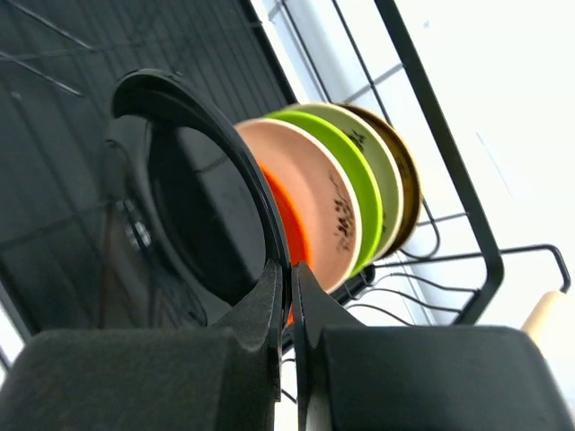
Out of the point at (324, 58) and the point at (402, 171), the one further from the camera is the point at (324, 58).
Of the point at (36, 330) and the point at (403, 91), nearest the camera position is the point at (36, 330).
The distance between the camera and the point at (91, 207) comes out to 28.4 cm.
The vector from the point at (403, 91) to the point at (316, 266) has a length of 17.0 cm.
The distance between the camera and the point at (316, 266) comes out to 27.5 cm.
